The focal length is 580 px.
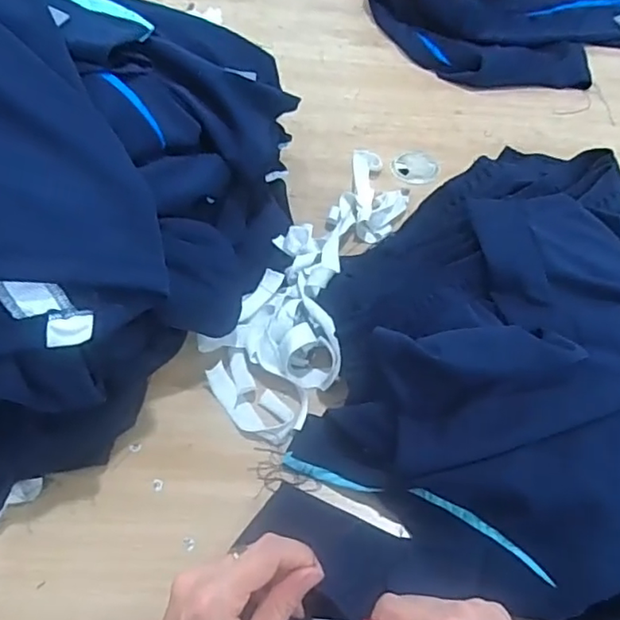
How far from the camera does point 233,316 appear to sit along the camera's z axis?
551 millimetres

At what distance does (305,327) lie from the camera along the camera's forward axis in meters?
0.57

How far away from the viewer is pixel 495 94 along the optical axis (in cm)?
86.3

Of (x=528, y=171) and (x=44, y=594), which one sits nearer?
(x=44, y=594)

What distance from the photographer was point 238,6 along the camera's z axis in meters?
1.00

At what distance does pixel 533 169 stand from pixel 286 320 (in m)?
0.30

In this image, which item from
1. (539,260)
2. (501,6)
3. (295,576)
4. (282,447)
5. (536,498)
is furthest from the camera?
(501,6)

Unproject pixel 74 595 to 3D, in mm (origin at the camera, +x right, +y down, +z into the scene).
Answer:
(-191, 233, 480)

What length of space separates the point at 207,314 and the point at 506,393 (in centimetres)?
27.2

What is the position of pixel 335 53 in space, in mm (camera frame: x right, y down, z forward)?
(41, -405, 916)

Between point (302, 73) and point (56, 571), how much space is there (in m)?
0.72

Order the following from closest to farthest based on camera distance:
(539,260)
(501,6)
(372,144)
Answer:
1. (539,260)
2. (372,144)
3. (501,6)

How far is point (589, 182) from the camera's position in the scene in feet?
1.84

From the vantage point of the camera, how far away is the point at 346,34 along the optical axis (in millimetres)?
954

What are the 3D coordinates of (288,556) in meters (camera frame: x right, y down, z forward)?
(-0.012, 0.136, 0.318)

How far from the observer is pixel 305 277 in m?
0.62

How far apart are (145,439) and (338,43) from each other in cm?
70.0

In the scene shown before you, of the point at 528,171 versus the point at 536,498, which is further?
the point at 528,171

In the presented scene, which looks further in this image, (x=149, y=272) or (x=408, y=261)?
(x=408, y=261)

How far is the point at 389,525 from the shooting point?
0.50 meters

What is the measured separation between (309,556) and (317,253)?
0.36 metres

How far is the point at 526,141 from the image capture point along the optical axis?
32.05 inches

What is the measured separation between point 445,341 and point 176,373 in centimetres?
28.4
